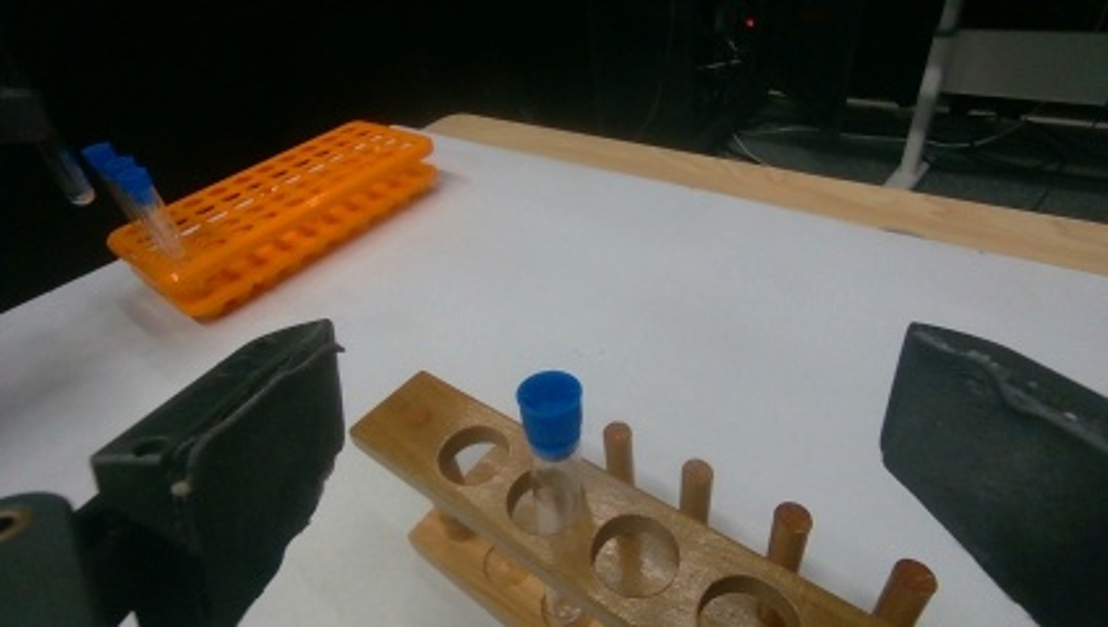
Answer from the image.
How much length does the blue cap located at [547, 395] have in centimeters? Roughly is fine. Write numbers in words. Two centimetres.
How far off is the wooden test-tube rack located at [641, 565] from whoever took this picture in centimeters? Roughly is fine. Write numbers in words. Sixteen centimetres.
